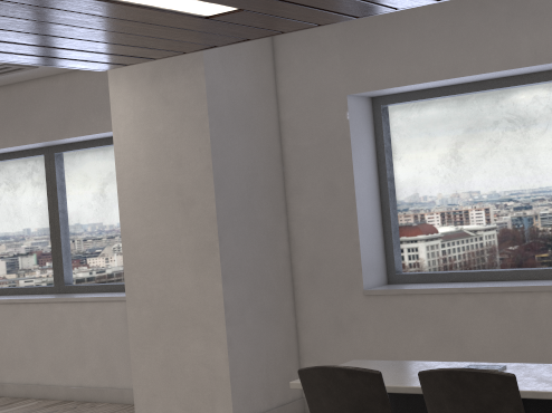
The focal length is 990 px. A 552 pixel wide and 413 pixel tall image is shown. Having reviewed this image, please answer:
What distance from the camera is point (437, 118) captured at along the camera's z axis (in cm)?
726

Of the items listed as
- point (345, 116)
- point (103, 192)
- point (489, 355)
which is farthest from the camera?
point (103, 192)

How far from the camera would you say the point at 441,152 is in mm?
7255

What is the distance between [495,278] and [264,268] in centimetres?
165

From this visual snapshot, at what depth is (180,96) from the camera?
695cm

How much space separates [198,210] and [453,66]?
79.1 inches

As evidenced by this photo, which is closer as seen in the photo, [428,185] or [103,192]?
[428,185]

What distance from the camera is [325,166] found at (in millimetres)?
7325

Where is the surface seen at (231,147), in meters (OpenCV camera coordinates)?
(-0.31, -0.42, 7.02)

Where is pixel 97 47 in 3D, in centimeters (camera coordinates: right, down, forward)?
(-92, -82, 507)

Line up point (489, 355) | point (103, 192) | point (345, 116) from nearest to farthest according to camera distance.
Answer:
point (489, 355), point (345, 116), point (103, 192)

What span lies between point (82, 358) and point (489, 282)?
12.6 ft

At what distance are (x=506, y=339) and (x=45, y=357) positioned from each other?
14.6 ft

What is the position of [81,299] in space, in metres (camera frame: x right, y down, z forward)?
(-1.73, 0.83, 8.80)

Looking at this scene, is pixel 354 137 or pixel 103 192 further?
pixel 103 192

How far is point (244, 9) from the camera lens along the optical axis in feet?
14.6

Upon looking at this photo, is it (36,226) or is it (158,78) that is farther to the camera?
(36,226)

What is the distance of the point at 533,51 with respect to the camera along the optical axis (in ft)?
21.0

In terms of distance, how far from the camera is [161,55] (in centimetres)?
548

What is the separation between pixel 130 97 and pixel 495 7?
2.66 m

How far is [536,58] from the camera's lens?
6389 millimetres

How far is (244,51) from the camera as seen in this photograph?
7.22m

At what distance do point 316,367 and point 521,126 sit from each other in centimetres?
360
